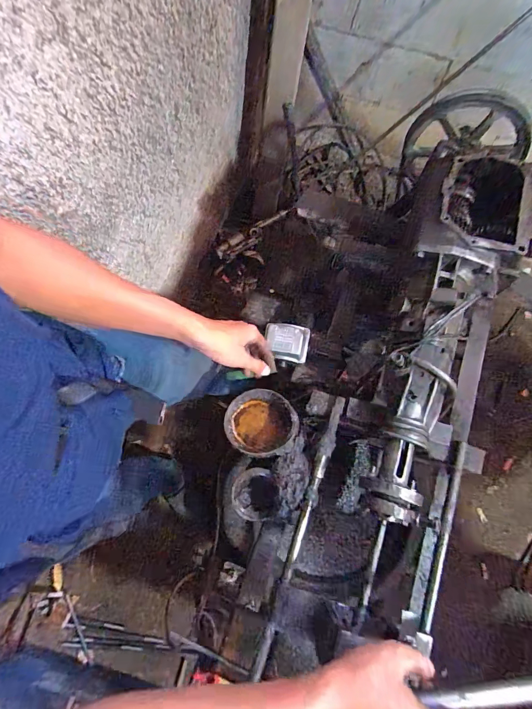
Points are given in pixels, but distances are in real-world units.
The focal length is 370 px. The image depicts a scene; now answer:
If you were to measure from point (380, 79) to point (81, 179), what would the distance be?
112.7cm

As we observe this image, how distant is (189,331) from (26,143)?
507 mm

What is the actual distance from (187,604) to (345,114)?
1829 mm

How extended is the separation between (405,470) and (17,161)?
824mm

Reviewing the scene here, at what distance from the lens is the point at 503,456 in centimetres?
126.3

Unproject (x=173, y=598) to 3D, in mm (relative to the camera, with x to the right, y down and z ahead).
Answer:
(-287, 755, 1154)

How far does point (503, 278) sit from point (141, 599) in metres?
1.30

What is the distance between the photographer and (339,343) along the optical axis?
0.76 m

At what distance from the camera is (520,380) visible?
1311 mm

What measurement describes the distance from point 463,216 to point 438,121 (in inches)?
8.22

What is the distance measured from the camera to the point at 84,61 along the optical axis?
0.69m

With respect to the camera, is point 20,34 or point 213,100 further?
point 213,100

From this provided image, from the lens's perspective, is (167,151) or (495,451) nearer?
(167,151)

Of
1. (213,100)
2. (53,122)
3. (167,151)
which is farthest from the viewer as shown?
(213,100)

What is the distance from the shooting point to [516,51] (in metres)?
1.11

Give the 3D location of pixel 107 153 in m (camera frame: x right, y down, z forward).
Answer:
(-0.351, -0.446, 0.828)

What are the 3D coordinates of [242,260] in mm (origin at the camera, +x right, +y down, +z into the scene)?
(-94, -373, 1481)

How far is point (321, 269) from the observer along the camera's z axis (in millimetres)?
1485

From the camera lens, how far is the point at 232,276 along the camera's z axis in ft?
4.90

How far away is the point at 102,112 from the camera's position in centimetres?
77.9

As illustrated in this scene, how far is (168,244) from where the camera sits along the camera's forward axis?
123.6 centimetres

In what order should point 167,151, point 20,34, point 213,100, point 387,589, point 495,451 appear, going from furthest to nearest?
point 495,451
point 213,100
point 167,151
point 387,589
point 20,34

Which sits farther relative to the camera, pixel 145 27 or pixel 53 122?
pixel 145 27
